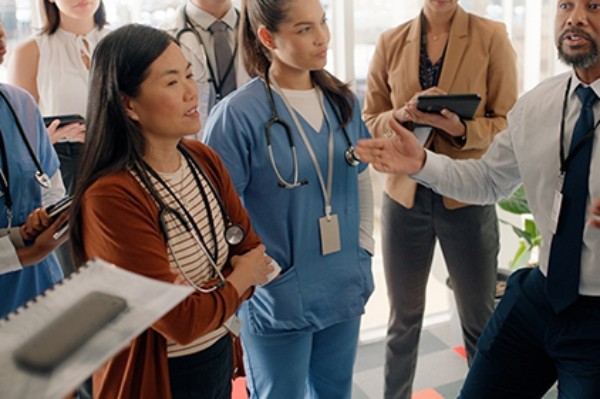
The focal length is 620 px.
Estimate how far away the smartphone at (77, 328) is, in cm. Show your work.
Edges: (23, 370), (116, 296)
True size across the view ≈ 17.0 cm
Apparent size = √((116 - 23)² + (370 - 296)²) = 119 px
Depth = focal length · true size / apparent size = 620 · 17.0 / 119 = 88.6 cm
